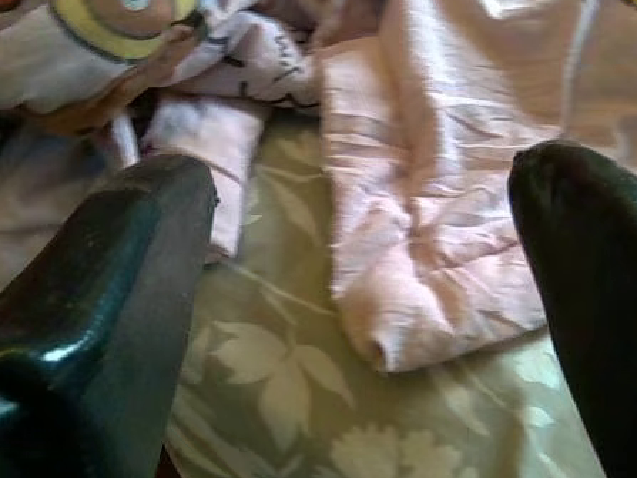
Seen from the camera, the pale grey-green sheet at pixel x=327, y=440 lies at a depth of 281 millimeters.
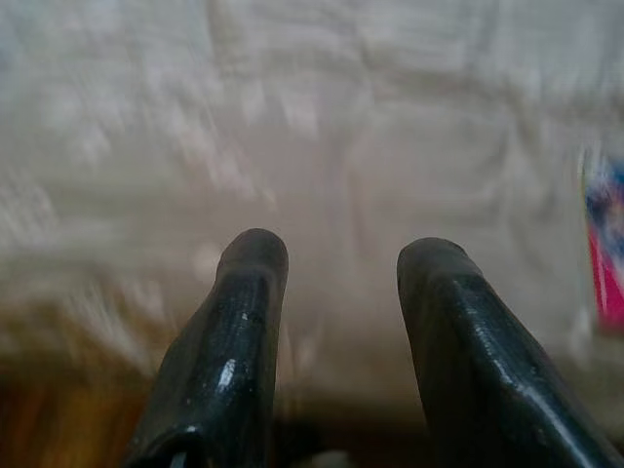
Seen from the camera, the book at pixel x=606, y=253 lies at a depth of 301 millimeters.
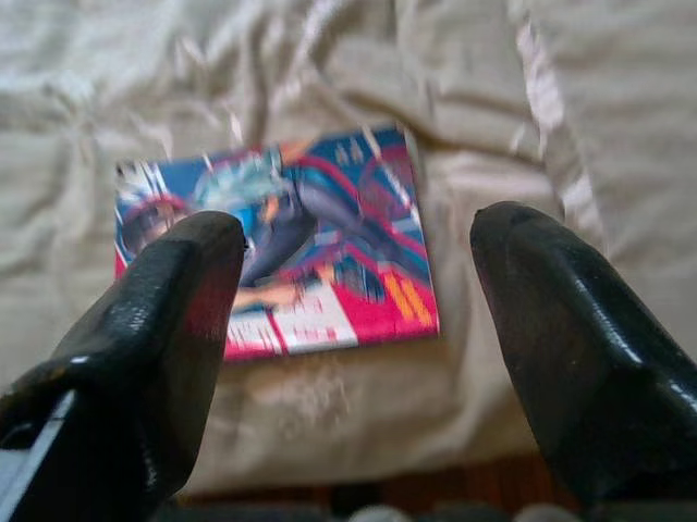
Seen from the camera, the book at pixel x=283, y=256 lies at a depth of 281 millimeters.
